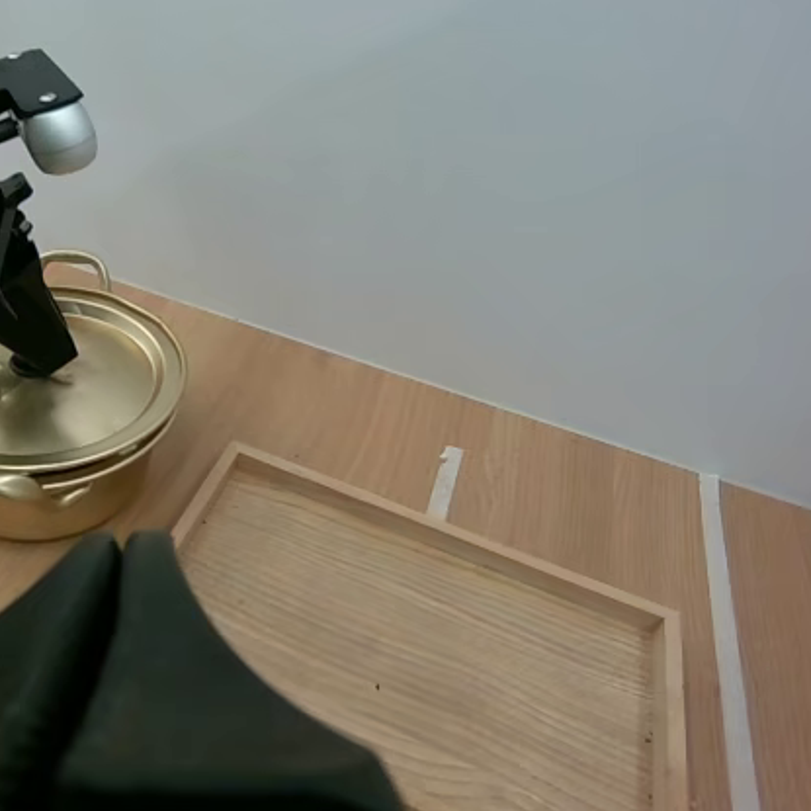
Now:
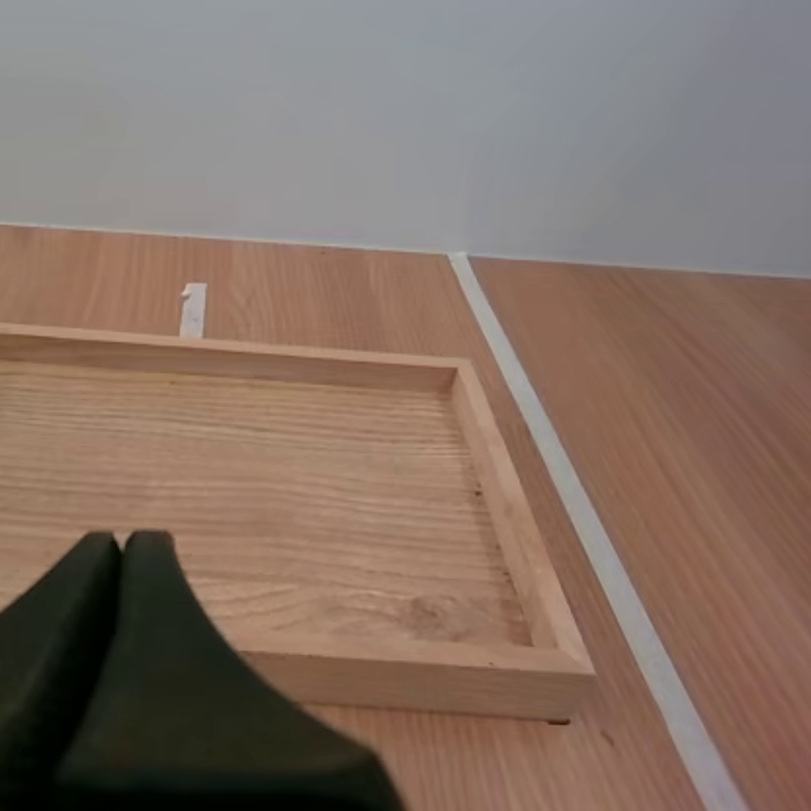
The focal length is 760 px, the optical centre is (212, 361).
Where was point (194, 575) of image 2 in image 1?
[399, 730]
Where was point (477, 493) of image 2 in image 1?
[647, 740]
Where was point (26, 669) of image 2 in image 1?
on the gripper
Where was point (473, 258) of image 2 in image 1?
[724, 485]
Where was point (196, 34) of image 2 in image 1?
[511, 250]
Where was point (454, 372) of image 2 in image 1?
[660, 620]
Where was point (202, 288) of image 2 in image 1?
[459, 454]
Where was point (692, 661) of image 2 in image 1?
out of view
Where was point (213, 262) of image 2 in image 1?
[474, 428]
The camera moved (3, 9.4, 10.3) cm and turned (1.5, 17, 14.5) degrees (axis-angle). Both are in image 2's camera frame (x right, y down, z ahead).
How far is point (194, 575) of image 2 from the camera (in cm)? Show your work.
Same point in image 1: (399, 730)
Lens distortion: small
Without the rotation = (399, 730) rotated by (-1.5, -17, -14.5) degrees = (259, 709)
Disparity in y = 709 - 575 = 134 px
Pixels from centre = 709 - 361 = 348 px
Depth = (focal length * move down - pixels from centre * move ahead) / disparity = (760 * 9.4 - 348 * 10.3) / 134 = (7144 - 3584.4) / 134 = 3559.6 / 134 = 26.6 cm
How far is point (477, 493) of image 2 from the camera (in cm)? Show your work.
Same point in image 1: (647, 740)
Lens distortion: small
Without the rotation = (647, 740) rotated by (-1.5, -17, -14.5) degrees = (460, 634)
Disparity in y = 634 - 493 = 141 px
Pixels from centre = 634 - 361 = 273 px
Depth = (focal length * move down - pixels from centre * move ahead) / disparity = (760 * 9.4 - 273 * 10.3) / 141 = (7144 - 2811.9) / 141 = 4332.1 / 141 = 30.7 cm
